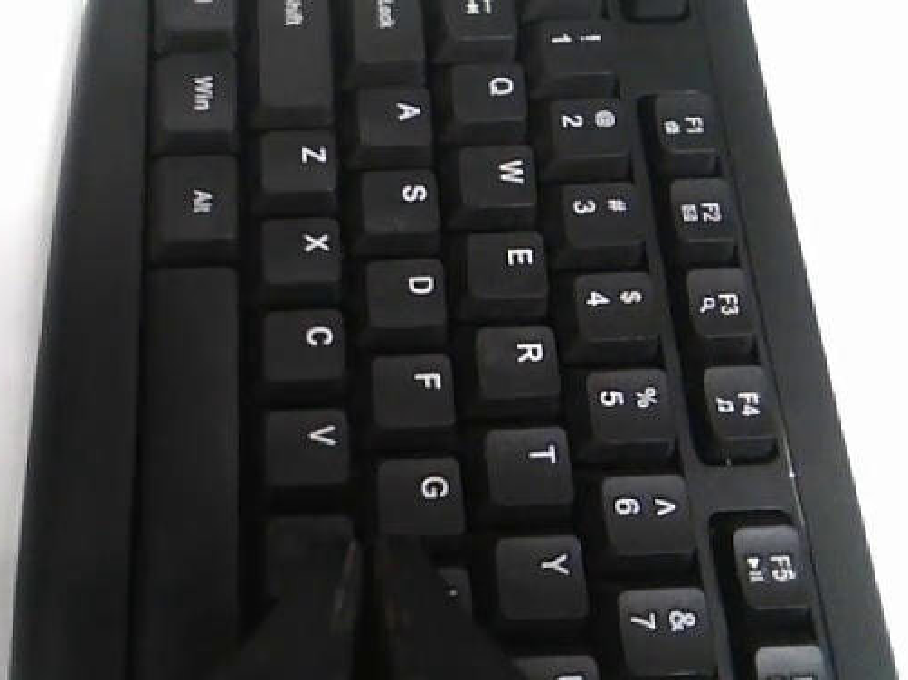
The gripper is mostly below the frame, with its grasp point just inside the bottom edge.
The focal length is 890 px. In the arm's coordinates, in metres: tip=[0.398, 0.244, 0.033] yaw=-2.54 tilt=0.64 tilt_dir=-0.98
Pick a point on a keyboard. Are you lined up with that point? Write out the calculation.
Keyboard: pixel (438, 272)
Spot straight below the gripper: (358, 648)
Error right in the image ≈ 0.014 m
Error up in the image ≈ 0.067 m
Image right, in the arm's axes = (cos(yaw), sin(yaw)) = (cos(-2.54), sin(-2.54)) = (-0.824, -0.566)
Image up, in the arm's axes = (-sin(yaw), cos(yaw)) = (0.566, -0.824)
Move = error right × image right + error up × image up = 0.014 × (-0.824, -0.566) + 0.067 × (0.566, -0.824) = (0.026, -0.063) m
New position = tip + move = (0.398, 0.244) + (0.026, -0.063) = (0.424, 0.181) m
Distance to move = √(0.026² + (-0.063)²) = 0.068 m
Lined up (within 0.02 m)? 0.068 ≥ 0.02, so no
